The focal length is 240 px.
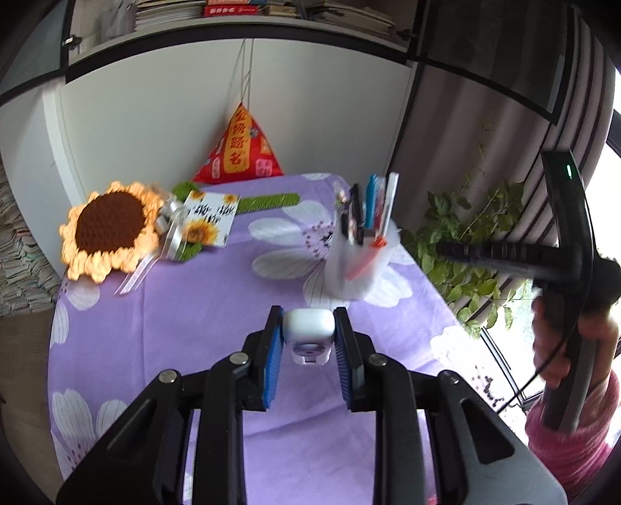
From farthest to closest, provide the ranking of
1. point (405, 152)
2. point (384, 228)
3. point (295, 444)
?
point (405, 152) > point (384, 228) > point (295, 444)

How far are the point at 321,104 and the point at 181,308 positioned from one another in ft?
2.043

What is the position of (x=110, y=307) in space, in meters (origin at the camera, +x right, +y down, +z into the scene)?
(-0.270, 0.073, 0.228)

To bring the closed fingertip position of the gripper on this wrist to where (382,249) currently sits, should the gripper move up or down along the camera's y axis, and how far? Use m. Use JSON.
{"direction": "up", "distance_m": 0.039}

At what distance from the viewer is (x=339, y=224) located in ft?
0.802

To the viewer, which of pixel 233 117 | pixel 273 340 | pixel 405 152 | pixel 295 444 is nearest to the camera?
pixel 273 340

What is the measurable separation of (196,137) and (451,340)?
0.688m

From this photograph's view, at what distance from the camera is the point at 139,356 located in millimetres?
200

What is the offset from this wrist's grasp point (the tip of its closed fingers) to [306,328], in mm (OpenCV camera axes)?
(-2, -1, -28)

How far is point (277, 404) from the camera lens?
0.199 meters

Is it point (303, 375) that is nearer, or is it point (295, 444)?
point (295, 444)

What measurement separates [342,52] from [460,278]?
0.729 metres

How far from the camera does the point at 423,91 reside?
2.123 ft

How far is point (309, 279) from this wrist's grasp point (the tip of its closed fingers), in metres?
0.184

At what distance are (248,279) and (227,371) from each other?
23.8 cm

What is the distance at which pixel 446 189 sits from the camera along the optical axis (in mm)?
710

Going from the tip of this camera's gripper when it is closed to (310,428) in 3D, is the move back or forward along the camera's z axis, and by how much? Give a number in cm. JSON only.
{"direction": "forward", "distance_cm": 5.5}

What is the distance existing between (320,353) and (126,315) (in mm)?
266

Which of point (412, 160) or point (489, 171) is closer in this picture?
point (489, 171)

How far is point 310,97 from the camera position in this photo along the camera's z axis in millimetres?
559

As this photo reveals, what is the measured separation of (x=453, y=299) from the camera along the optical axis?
57.8 cm

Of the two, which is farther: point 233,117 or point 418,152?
point 418,152

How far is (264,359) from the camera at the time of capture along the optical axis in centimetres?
7.6

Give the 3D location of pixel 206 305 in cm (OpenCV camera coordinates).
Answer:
(-12.8, 6.3, 26.4)

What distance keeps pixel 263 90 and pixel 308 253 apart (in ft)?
1.503

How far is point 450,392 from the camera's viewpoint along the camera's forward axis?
0.055 metres

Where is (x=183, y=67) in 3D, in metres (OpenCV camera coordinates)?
(-0.298, -0.431, 0.364)
